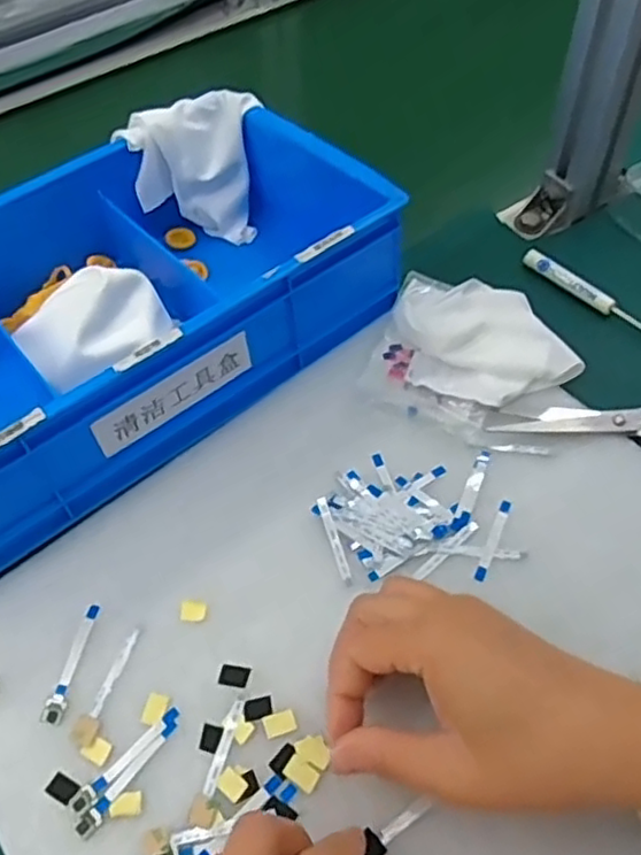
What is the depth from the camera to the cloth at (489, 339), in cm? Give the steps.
Edges: (393, 320), (584, 368)
Actual span across the line of sight ≈ 12.3 cm
Span in pixels = √((584 - 393)² + (368 - 320)²) = 197 px
Focal length ≈ 730 px
Depth = focal length · actual span / span in pixels = 730 · 12.3 / 197 = 45.6 cm
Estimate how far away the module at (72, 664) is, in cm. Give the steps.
Edges: (98, 604), (48, 724)
Actual span across the line of sight ≈ 6.5 cm
Span in pixels = √((98 - 48)² + (724 - 604)²) = 130 px
Depth = focal length · actual span / span in pixels = 730 · 6.5 / 130 = 36.5 cm
